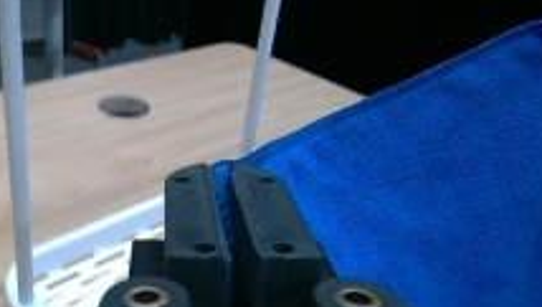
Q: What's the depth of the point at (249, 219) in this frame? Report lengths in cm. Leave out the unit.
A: 8.9
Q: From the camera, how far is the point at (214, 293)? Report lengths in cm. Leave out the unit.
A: 7.9
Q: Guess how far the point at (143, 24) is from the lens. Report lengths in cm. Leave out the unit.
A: 263.3
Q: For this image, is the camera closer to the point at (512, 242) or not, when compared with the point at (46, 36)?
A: Yep.
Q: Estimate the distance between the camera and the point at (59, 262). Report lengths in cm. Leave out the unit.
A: 28.7
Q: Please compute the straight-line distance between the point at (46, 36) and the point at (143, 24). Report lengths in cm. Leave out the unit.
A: 92.1
